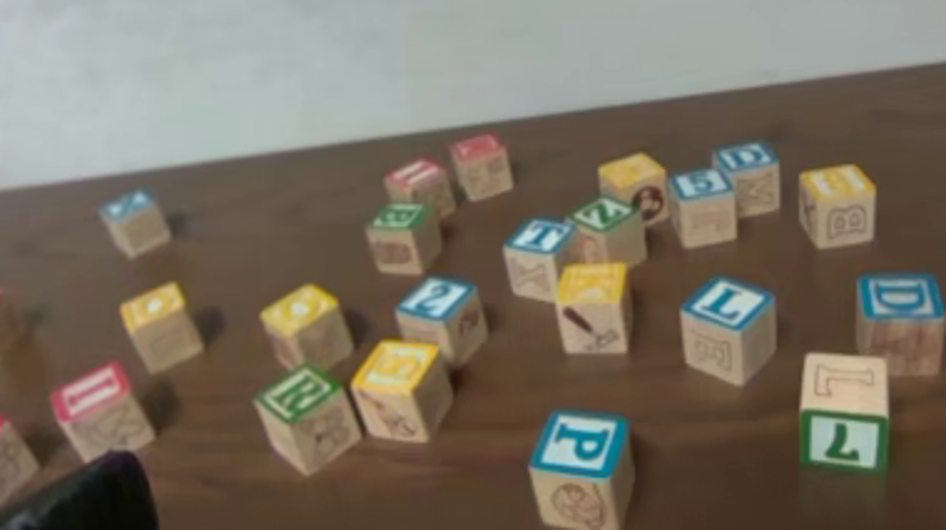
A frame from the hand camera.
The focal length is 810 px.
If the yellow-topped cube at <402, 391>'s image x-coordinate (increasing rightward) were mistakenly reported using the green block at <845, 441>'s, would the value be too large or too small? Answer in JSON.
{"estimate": "too large"}
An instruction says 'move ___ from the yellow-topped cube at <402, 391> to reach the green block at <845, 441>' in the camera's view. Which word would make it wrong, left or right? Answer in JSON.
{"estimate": "left"}
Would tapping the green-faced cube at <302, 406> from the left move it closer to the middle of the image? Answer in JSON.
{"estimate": "yes"}
